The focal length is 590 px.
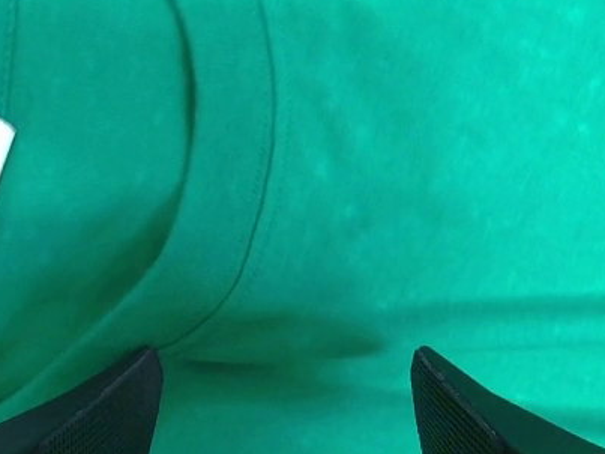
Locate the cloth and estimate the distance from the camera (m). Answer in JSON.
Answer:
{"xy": [285, 358], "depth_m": 0.158}

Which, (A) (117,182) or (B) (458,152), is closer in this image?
(A) (117,182)

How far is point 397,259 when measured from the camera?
0.162m

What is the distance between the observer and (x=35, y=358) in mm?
138

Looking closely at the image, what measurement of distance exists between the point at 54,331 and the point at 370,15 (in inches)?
4.31

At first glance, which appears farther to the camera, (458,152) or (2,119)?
(458,152)

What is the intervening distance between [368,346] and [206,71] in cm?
8.4

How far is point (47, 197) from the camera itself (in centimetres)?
13.2

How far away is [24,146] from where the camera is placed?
132 mm

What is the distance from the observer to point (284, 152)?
0.486 feet

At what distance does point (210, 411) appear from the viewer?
0.509 feet

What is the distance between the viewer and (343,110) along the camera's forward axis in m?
0.153

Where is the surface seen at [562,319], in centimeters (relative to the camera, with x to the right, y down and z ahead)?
(8.1, 2.9, 17.9)

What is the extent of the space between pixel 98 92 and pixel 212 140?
2.7 centimetres

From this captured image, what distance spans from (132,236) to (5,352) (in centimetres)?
4.1

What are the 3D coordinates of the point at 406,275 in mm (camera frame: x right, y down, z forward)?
(29, 14, 163)

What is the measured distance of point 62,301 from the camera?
138 millimetres

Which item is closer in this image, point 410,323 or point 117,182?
point 117,182
